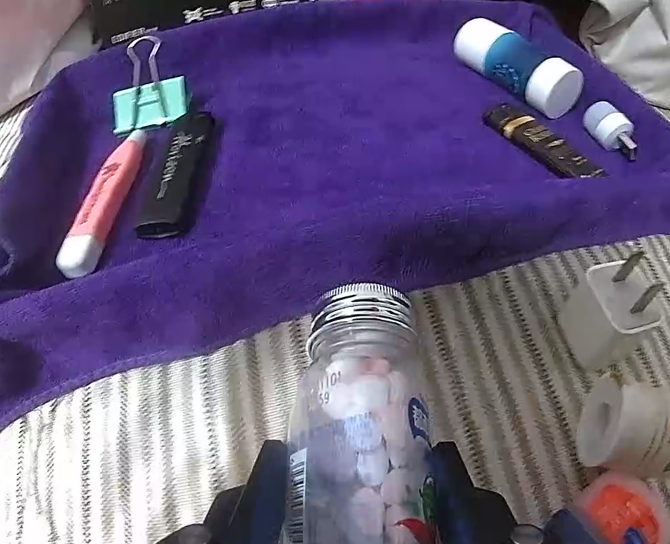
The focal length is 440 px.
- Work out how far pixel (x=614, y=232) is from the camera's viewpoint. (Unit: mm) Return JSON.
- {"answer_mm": 162}
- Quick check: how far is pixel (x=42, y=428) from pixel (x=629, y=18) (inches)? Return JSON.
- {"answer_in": 16.8}
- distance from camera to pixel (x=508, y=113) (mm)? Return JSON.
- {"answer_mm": 207}
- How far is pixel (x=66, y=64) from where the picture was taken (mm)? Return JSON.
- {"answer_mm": 290}
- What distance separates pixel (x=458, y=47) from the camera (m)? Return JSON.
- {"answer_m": 0.246}
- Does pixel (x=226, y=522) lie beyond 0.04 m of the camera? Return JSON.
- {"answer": true}
